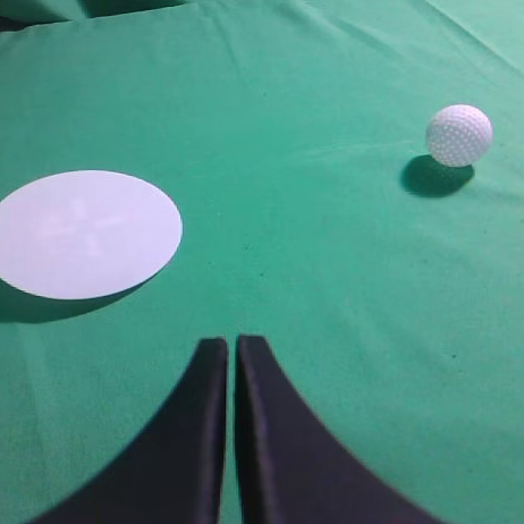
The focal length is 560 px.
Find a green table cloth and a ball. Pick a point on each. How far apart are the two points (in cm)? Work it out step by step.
Green table cloth: at (413, 290), depth ~ 27.8 cm
Ball: at (458, 137), depth ~ 33.6 cm
Offset in the image plane ~ 9.8 cm
Depth offset = 33.6 - 27.8 = 5.8 cm
Straight-line distance = sqrt(offset in the image plane**2 + depth offset**2) = sqrt(9.8**2 + 5.8**2) = 11.4 cm
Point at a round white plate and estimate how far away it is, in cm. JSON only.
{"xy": [81, 234], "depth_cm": 32.2}
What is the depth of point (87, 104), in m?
0.453
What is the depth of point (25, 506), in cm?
20.8
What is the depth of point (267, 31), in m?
0.526
